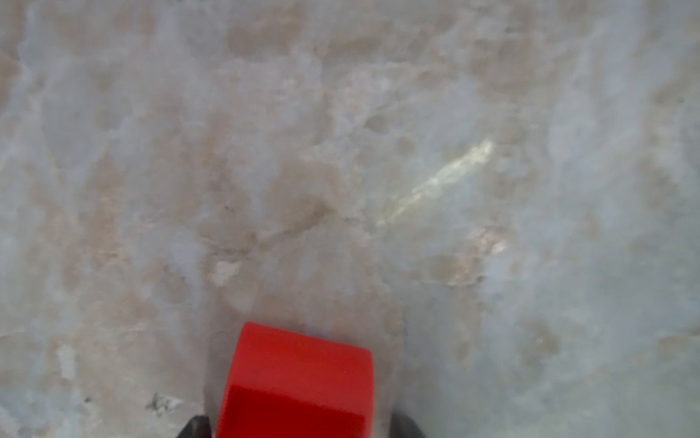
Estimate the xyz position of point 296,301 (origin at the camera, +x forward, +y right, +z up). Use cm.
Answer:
(8.5, -1.4, -1.9)

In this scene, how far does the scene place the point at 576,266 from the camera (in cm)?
8.8

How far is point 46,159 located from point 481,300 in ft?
0.36

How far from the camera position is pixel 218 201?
78 millimetres

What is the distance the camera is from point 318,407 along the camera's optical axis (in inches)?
2.76

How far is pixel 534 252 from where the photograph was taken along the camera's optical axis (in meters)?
0.09

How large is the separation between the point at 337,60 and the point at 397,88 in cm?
1.4

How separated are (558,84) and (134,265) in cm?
10.2

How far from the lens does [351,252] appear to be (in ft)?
0.27

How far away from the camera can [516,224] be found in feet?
0.28

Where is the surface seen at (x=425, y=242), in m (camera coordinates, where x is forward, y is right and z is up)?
(0.084, 0.017, -0.005)

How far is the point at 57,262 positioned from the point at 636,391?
0.493 ft

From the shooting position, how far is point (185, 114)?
73 mm

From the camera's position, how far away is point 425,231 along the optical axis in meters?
0.08

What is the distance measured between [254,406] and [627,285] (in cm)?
8.8

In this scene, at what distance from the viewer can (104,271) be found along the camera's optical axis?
80mm

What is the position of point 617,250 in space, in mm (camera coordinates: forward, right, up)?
(87, 59, -7)

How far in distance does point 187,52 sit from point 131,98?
0.02 meters
